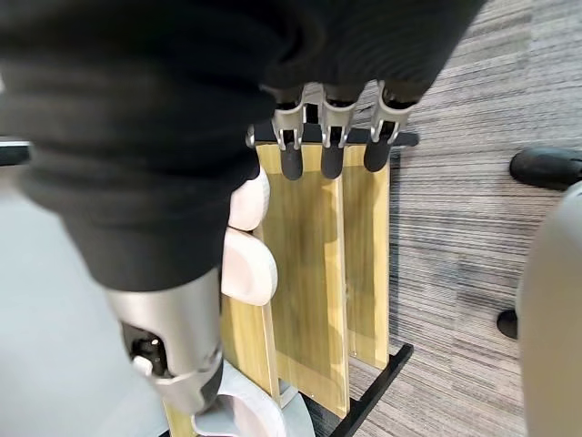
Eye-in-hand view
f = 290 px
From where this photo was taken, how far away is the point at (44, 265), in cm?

35.6 cm

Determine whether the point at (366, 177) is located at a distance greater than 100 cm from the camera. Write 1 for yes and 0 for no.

0

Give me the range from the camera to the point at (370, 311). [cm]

65.7 cm

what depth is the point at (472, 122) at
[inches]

20.9 in

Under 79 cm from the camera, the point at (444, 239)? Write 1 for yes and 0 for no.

1

